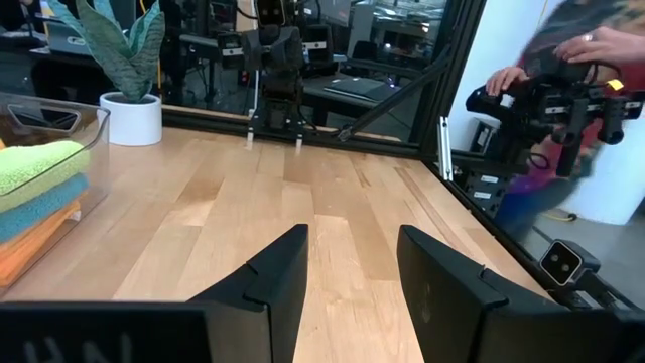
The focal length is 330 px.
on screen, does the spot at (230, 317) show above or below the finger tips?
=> below
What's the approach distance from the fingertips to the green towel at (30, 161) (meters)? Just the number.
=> 0.174
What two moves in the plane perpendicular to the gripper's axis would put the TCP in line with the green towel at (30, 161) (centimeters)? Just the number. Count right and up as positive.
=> (-26.8, -2.2)
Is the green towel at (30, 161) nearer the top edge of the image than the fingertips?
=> yes
